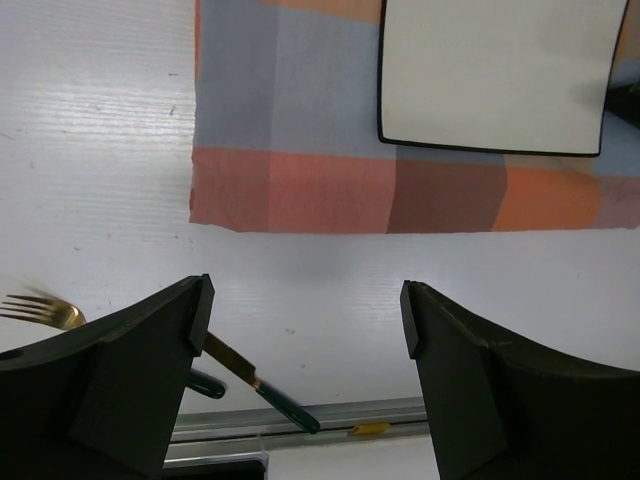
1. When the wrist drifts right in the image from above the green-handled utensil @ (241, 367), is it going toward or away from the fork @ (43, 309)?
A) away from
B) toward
A) away from
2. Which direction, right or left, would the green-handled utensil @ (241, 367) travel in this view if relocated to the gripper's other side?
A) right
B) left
A) right
